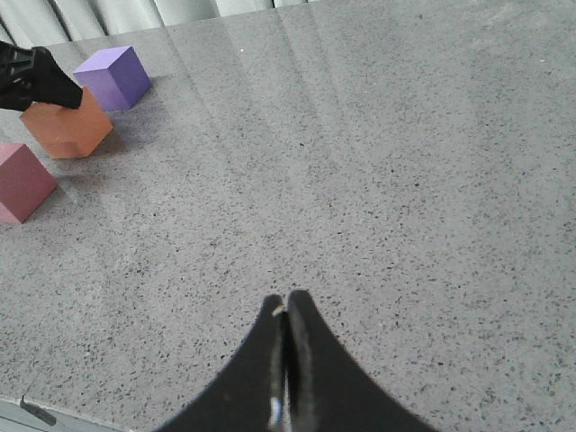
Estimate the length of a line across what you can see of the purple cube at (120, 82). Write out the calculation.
Actual span ≈ 8.3 cm
Edge pixels: (96, 52), (136, 101)
Span in pixels = √((136 - 96)² + (101 - 52)²) = 63 px
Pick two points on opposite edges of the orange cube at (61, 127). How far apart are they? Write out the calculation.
Actual span ≈ 8.2 cm
Edge pixels: (41, 144), (96, 101)
Span in pixels = √((96 - 41)² + (144 - 101)²) = 70 px
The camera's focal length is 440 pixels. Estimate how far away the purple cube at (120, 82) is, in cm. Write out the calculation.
Distance from the camera = focal length · actual span / span in pixels = 440 · 8.3 / 63 = 58.0 cm
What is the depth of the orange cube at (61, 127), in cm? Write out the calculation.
Distance from the camera = focal length · actual span / span in pixels = 440 · 8.2 / 70 = 51.5 cm
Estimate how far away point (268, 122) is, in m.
0.473
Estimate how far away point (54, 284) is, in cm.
37.9
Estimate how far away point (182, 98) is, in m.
0.570
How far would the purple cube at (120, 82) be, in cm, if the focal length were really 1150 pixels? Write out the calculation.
Distance from the camera = focal length · actual span / span in pixels = 1150 · 8.3 / 63 = 151.5 cm
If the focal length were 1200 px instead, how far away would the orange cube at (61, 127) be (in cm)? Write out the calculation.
Distance from the camera = focal length · actual span / span in pixels = 1200 · 8.2 / 70 = 140.6 cm
